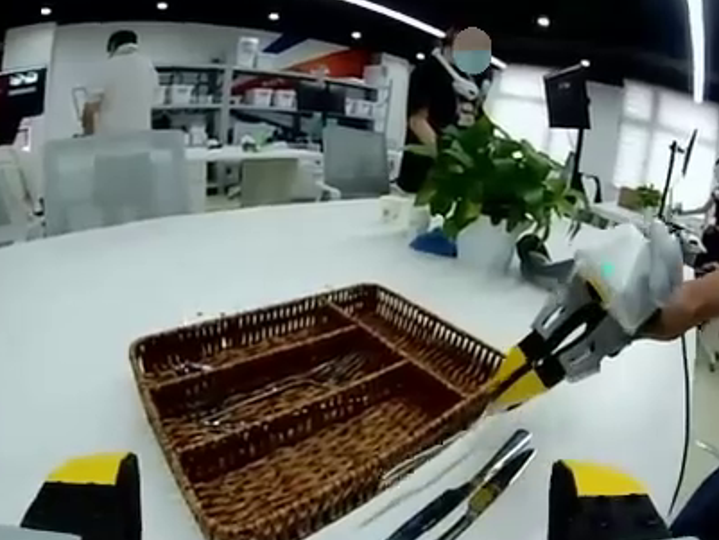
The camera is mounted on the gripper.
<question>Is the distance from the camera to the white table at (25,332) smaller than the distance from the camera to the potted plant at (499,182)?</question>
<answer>yes</answer>
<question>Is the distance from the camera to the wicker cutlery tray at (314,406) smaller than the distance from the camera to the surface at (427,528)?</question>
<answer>no</answer>
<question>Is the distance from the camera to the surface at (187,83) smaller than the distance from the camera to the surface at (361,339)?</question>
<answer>no</answer>
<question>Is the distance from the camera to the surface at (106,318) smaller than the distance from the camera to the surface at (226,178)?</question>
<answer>yes</answer>
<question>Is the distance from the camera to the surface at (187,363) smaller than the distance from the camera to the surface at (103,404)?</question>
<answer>no</answer>
